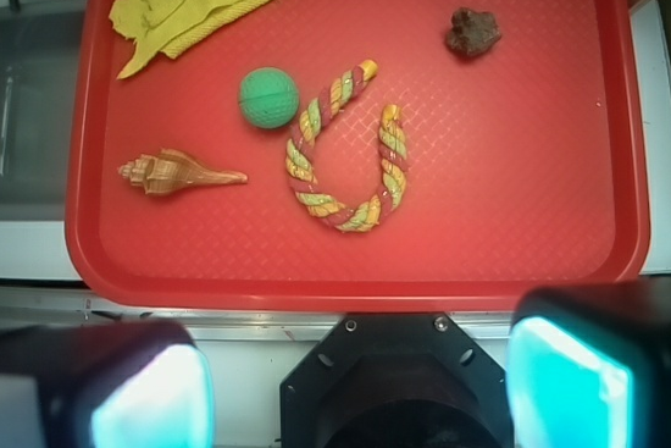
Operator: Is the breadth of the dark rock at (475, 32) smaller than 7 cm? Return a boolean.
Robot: true
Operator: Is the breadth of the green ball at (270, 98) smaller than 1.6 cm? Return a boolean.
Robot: false
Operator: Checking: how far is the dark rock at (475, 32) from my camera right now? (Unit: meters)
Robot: 0.264 m, roughly.
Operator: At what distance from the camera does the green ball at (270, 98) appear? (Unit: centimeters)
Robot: 25.0 cm from the camera.
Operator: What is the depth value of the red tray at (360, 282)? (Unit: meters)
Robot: Roughly 0.270 m from the viewpoint.
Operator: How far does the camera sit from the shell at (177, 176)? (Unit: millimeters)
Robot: Estimated at 260 mm.
